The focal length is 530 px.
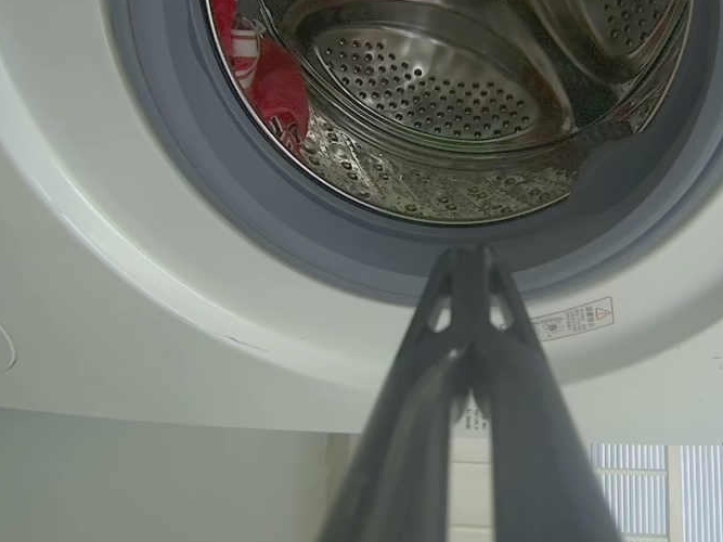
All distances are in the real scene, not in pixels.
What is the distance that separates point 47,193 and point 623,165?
1.193 feet

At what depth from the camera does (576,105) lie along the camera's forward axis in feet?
2.234

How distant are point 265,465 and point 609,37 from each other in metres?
1.066

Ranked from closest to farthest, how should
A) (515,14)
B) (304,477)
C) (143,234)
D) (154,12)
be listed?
(154,12) → (143,234) → (515,14) → (304,477)

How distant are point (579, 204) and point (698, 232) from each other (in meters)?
0.087

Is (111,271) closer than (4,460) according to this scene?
Yes

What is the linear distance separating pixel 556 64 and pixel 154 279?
0.554 meters

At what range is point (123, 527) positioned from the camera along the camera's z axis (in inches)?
32.71

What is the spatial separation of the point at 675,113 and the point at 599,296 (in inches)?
4.97

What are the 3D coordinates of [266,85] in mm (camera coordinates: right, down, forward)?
(-92, -184, 542)

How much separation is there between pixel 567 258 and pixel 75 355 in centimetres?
38.0

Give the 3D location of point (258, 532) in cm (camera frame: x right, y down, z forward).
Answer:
(-20.3, 53.8, 120.0)

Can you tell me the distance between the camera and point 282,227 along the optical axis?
1.211ft

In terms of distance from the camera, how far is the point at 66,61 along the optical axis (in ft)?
1.066

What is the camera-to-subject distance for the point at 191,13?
341 mm

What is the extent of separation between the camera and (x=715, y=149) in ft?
0.834

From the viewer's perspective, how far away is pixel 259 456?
47.06 inches

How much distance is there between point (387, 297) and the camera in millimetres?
374

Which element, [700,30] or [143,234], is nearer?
[700,30]

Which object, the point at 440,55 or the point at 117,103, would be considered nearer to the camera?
the point at 117,103

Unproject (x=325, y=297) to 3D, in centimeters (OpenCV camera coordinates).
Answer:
(-2.3, 1.8, 39.2)

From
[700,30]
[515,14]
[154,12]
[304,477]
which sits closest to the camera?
[700,30]

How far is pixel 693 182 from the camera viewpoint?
26.9 centimetres
